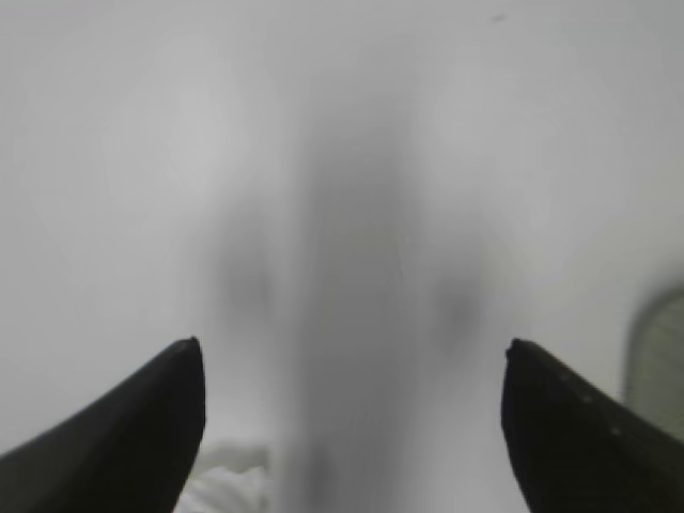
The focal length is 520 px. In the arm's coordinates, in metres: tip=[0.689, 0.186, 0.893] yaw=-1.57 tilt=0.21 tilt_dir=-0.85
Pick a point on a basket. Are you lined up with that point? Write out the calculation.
Basket: at (661, 358)
Going straight down, the gripper lands at: (310, 258)
Gap right in the image ≈ 0.170 m
Gap up in the image ≈ -0.053 m
Image right, in the arm's axes = (cos(yaw), sin(yaw)) = (cos(-1.57), sin(-1.57)) = (0.001, -1.000)
Image up, in the arm's axes = (-sin(yaw), cos(yaw)) = (1.000, 0.001)
Move = gap right × image right + gap up × image up = 0.170 × (0.001, -1.000) + (-0.053) × (1.000, 0.001) = (-0.053, -0.170) m
Target = tip + move = (0.689, 0.186) + (-0.053, -0.170) = (0.636, 0.016) m
Distance to move = √((-0.053)² + (-0.170)²) = 0.178 m
Lined up (within 0.02 m)? 0.178 ≥ 0.02, so no
